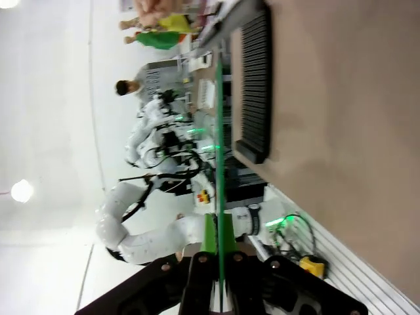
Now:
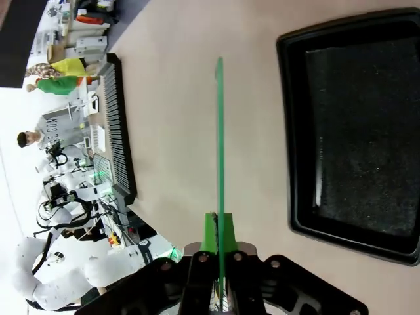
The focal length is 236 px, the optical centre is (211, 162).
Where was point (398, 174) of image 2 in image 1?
out of view
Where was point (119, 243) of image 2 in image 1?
[209, 202]
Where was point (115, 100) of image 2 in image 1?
[261, 49]
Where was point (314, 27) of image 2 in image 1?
out of view
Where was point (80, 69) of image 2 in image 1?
[183, 26]
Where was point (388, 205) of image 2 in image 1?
out of view
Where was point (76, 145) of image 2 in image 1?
[176, 99]
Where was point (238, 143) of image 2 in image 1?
out of view
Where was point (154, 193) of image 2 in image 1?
[302, 155]
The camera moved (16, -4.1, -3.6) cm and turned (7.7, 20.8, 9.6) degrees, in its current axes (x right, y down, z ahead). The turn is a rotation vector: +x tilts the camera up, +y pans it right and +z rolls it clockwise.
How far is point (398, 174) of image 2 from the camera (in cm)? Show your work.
Match in image 1: out of view, so can't triangulate
Depth ≈ 14.2 cm
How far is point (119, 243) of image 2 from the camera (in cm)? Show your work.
Match in image 1: (209, 202)
Lens distortion: too large to triangulate
Depth ≈ 194.9 cm
